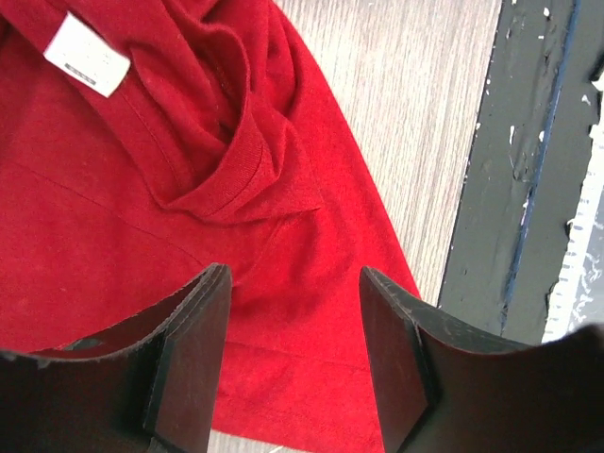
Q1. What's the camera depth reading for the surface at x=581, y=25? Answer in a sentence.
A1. I'd estimate 269 millimeters.

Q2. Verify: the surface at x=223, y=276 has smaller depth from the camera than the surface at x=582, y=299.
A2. yes

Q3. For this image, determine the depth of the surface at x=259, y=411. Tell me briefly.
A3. Approximately 247 millimeters.

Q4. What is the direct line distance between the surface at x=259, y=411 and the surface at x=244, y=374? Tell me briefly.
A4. Roughly 30 millimeters.

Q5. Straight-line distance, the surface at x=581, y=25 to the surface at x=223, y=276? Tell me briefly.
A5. Roughly 316 millimeters in a straight line.

